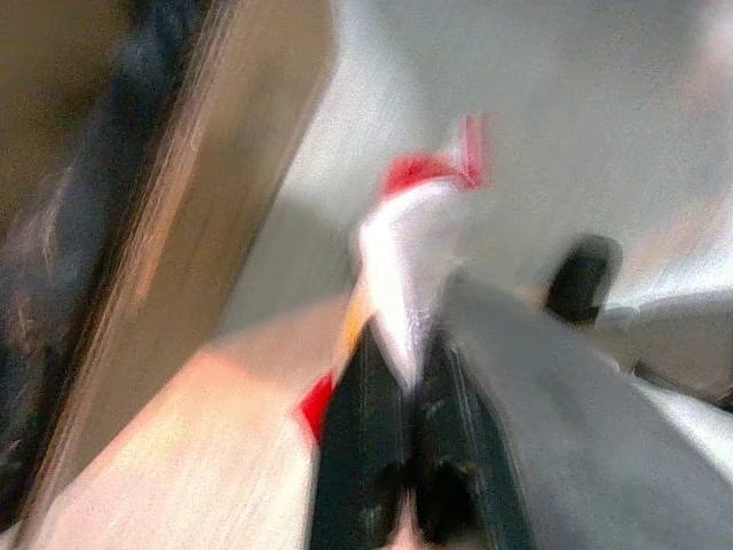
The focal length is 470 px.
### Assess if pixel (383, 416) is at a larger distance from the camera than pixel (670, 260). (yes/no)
no

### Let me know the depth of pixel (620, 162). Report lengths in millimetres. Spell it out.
five hundred sixty-nine millimetres

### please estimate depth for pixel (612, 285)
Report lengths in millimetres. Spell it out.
five hundred eighty-six millimetres

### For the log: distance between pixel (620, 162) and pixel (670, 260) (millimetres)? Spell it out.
one hundred forty millimetres

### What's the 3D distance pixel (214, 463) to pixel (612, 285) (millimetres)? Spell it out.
five hundred sixty-four millimetres

